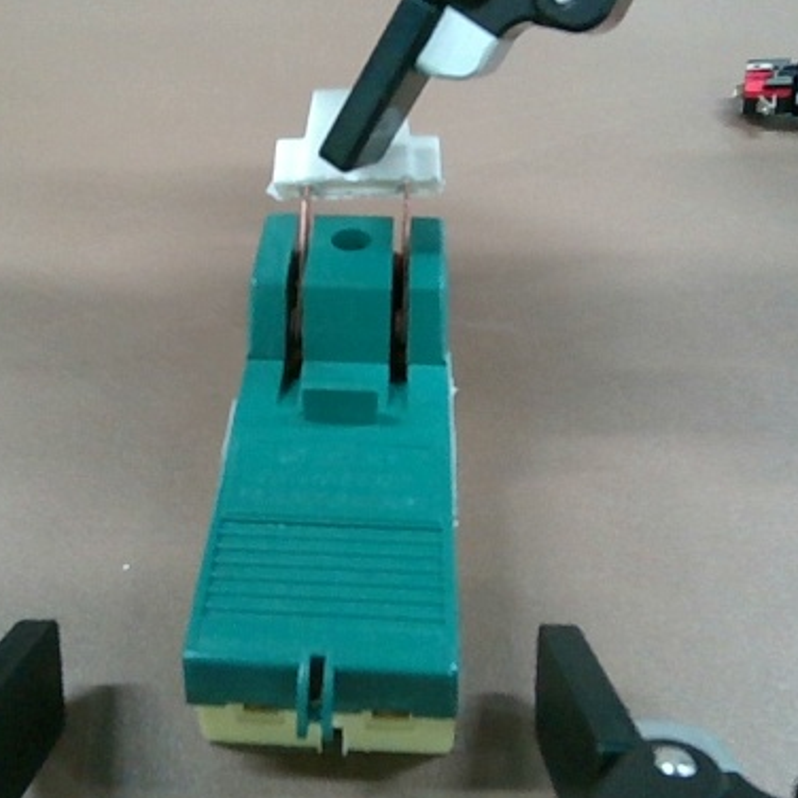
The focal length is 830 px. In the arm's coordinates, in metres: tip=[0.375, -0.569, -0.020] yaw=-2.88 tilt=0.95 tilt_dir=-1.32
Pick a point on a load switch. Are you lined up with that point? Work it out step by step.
Load switch: at (332, 504)
Where the gripper would land if lowered straight down: (298, 672)
Gap right in the picture ≈ 0.008 m
Gap up in the picture ≈ 0.010 m
Picture right, in the arm's axes = (cos(yaw), sin(yaw)) = (cos(-2.88), sin(-2.88)) = (-0.966, -0.259)
Picture up, in the arm's axes = (-sin(yaw), cos(yaw)) = (0.259, -0.966)
Move = gap right × picture right + gap up × picture up = 0.008 × (-0.966, -0.259) + 0.010 × (0.259, -0.966) = (-0.005, -0.012) m
Target = tip + move = (0.375, -0.569) + (-0.005, -0.012) = (0.370, -0.581) m
Length of the move = √((-0.005)² + (-0.012)²) = 0.013 m
Lined up (within 0.02 m)? 0.013 < 0.02, so yes
